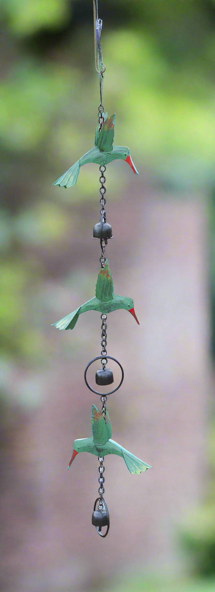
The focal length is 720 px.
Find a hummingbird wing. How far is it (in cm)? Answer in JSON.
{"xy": [105, 284], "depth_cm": 102.0}
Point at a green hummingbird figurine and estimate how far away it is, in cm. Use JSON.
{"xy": [99, 301], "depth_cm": 102.8}
